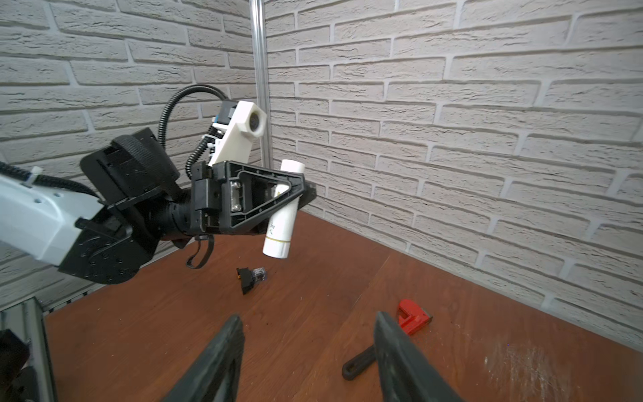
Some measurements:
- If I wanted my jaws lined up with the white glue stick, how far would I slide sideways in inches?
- left 0.9 inches
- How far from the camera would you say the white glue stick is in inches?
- 8.5 inches
